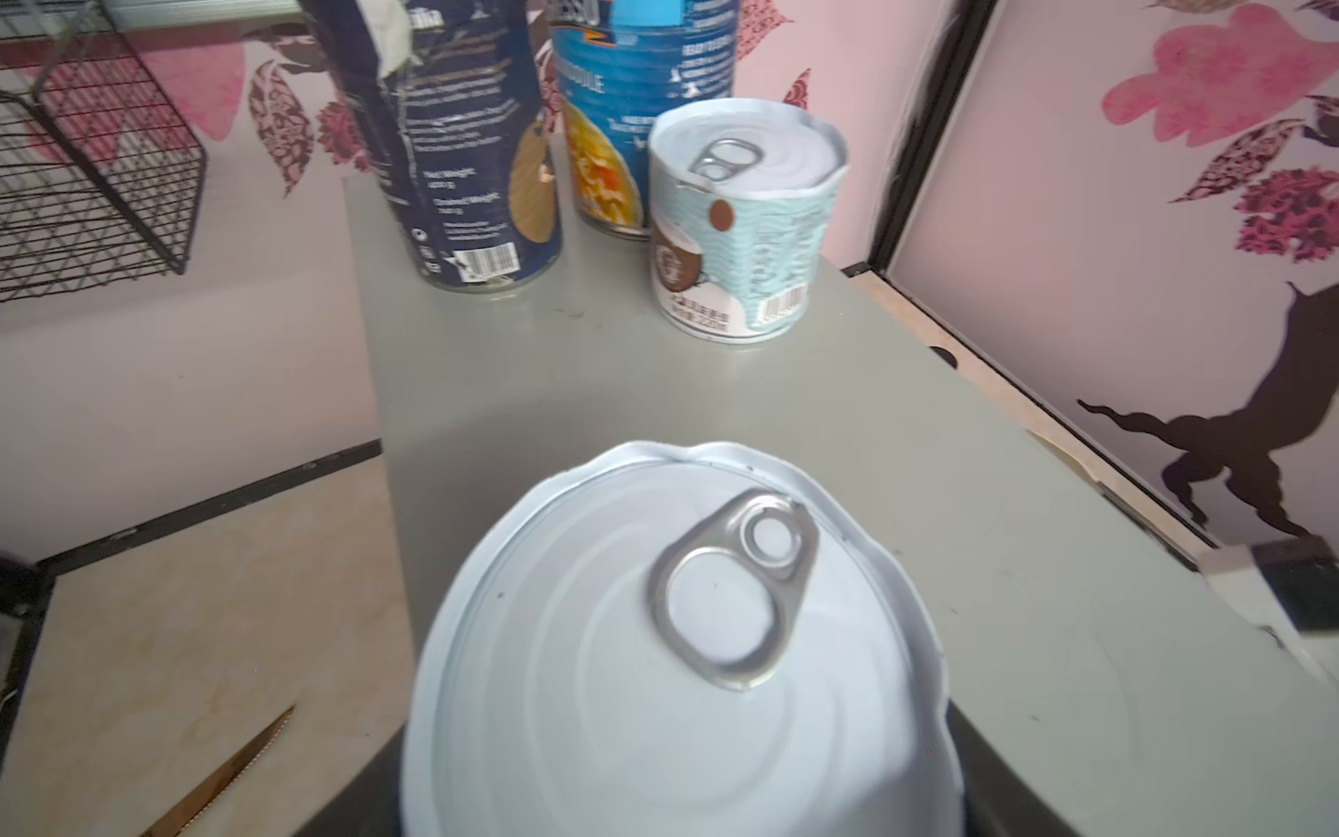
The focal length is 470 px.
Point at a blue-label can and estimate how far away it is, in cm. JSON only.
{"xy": [434, 68], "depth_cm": 15.0}
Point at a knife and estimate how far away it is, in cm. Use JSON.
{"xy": [197, 800], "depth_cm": 36.8}
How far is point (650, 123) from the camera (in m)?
0.200
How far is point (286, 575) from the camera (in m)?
0.476
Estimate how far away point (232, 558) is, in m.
0.484
